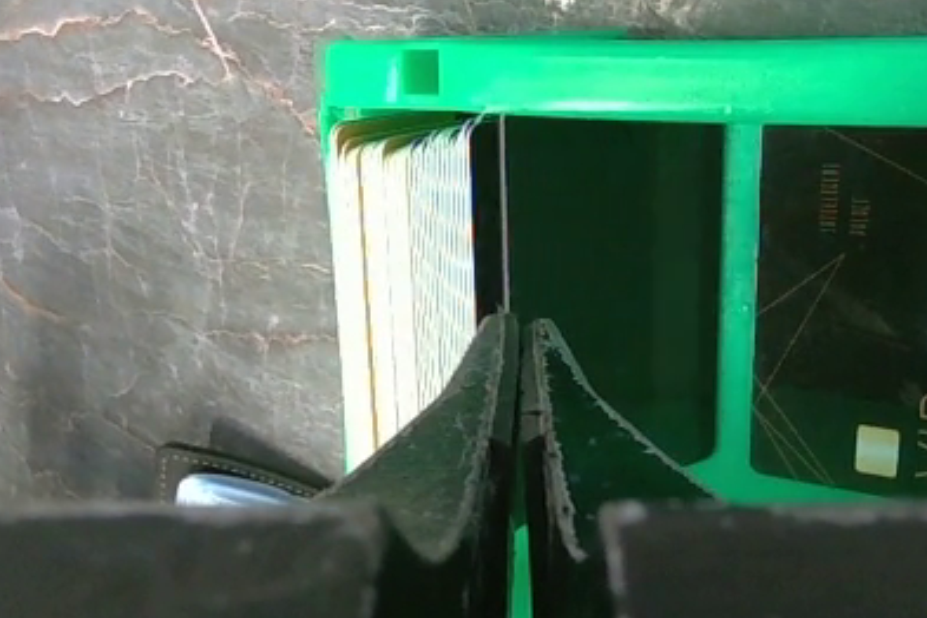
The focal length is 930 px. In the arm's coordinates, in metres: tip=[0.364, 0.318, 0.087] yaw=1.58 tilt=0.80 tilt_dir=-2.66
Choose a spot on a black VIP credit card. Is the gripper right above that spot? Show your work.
Black VIP credit card: at (897, 234)
Where the gripper would land: (606, 277)
Gap right in the picture: about 0.053 m
Gap up in the picture: about 0.009 m
Picture right, in the arm's axes = (cos(yaw), sin(yaw)) = (cos(1.58), sin(1.58)) = (-0.009, 1.000)
Picture up, in the arm's axes = (-sin(yaw), cos(yaw)) = (-1.000, -0.009)
Move = gap right * picture right + gap up * picture up = 0.053 * (-0.009, 1.000) + 0.009 * (-1.000, -0.009) = (-0.009, 0.053) m
Target = tip + move = (0.364, 0.318) + (-0.009, 0.053) = (0.355, 0.371) m
Distance to move = sqrt((-0.009)^2 + 0.053^2) = 0.054 m
Lined up (within 0.02 m)? 0.054 >= 0.02, so no
